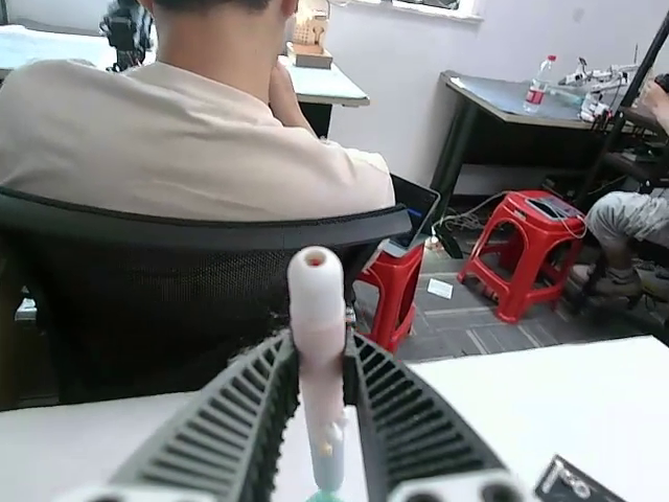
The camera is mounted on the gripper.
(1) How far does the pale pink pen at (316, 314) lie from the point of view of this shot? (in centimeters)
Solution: About 11.8 centimeters
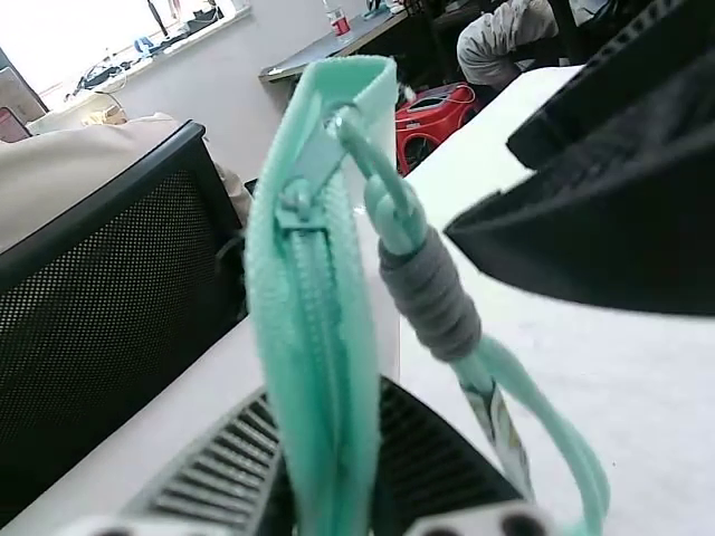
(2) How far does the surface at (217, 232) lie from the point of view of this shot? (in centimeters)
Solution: About 55.5 centimeters
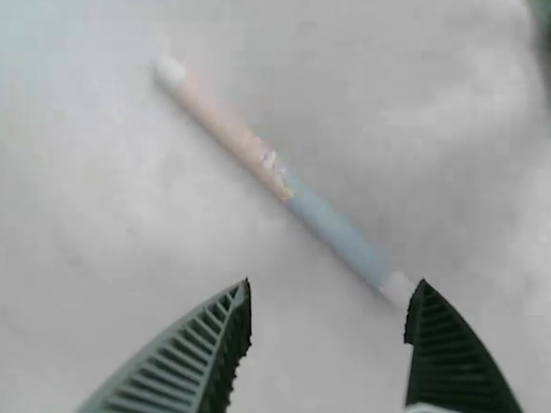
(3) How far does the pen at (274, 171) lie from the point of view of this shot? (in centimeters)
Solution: About 18.2 centimeters
